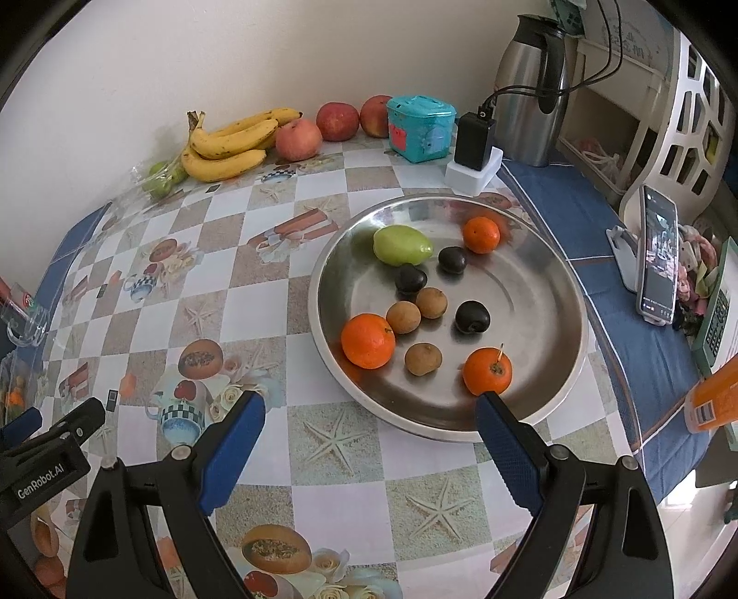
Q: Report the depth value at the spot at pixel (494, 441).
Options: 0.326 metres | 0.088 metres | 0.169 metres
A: 0.088 metres
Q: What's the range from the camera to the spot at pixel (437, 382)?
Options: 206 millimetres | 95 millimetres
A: 206 millimetres
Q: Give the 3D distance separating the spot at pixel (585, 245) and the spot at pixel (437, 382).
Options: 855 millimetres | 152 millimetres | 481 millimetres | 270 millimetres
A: 270 millimetres
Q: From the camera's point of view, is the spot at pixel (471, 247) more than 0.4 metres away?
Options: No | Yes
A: No
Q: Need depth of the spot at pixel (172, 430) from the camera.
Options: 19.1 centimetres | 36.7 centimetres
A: 19.1 centimetres
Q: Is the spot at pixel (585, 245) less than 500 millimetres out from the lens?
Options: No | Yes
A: Yes
